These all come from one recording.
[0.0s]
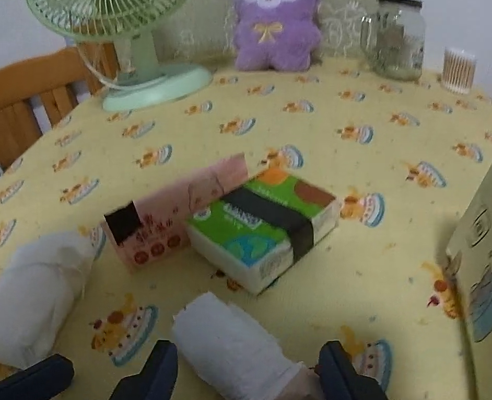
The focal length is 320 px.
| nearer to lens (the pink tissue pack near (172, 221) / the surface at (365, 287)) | surface at (365, 287) |
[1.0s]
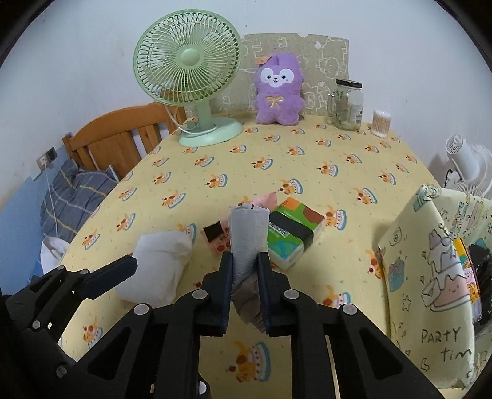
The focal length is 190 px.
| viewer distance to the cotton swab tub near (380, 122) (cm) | 38 |
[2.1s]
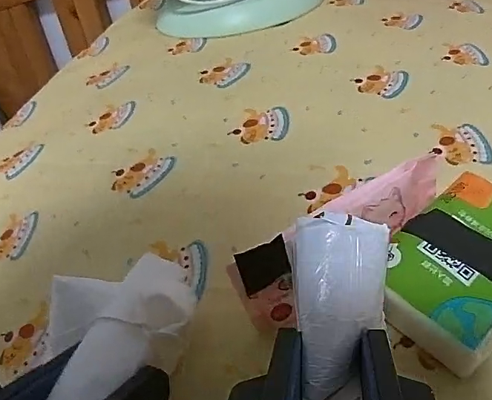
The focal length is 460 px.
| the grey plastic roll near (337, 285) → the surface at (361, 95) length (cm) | 19 |
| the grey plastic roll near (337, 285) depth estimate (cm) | 12 |
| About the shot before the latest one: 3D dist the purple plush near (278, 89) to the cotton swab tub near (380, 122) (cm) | 30 |
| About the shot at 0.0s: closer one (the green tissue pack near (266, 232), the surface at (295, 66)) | green tissue pack near (266, 232) |
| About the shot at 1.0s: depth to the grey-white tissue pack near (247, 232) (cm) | 12 |
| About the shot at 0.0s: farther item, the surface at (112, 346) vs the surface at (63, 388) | surface at (112, 346) |
